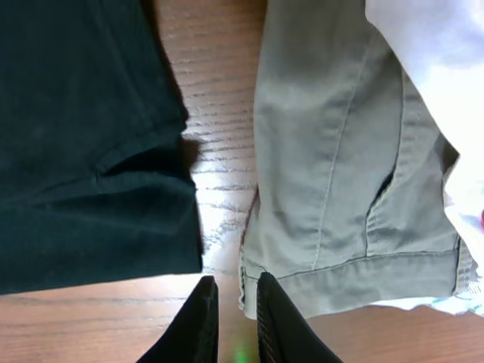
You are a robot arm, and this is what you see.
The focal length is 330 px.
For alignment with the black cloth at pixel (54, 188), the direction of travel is left.
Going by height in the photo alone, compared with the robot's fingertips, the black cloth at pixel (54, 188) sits higher.
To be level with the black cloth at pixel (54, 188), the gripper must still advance 0.094 m.
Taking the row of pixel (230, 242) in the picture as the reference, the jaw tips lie below it.
